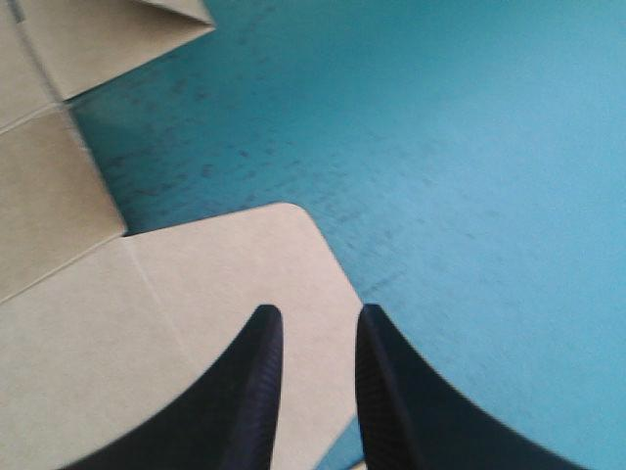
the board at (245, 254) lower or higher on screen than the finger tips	Higher
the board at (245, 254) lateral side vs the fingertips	Left
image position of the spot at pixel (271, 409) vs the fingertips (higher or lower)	Lower
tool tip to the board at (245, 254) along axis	16.7 centimeters
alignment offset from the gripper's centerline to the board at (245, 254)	Left: 4.3 centimeters, then down: 5.7 centimeters
